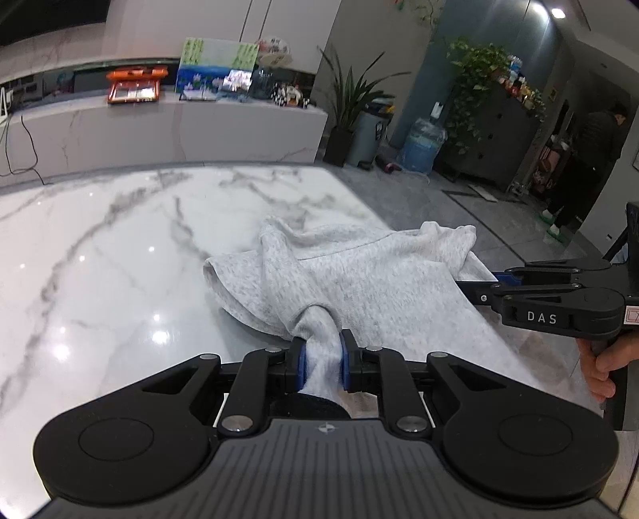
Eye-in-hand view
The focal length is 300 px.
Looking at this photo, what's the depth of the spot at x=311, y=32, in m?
1.241 m

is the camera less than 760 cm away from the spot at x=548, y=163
yes

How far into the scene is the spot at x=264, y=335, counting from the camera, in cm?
21.1 cm

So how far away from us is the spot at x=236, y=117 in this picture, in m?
1.200 m

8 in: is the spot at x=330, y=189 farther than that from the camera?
yes

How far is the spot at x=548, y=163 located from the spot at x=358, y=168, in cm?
359.7 cm

